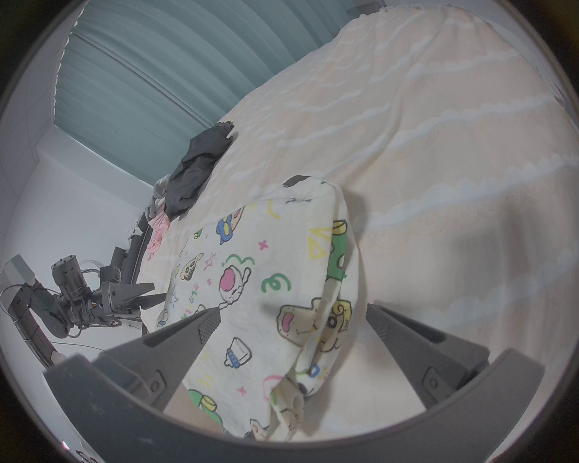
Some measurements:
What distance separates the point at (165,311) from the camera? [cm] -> 20.0 cm
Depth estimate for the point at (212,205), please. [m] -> 0.313 m
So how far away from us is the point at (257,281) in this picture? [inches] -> 4.3 in
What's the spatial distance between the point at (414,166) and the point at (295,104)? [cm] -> 28.7 cm
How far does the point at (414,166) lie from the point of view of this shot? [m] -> 0.103 m
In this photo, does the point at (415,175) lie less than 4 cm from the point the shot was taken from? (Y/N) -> N
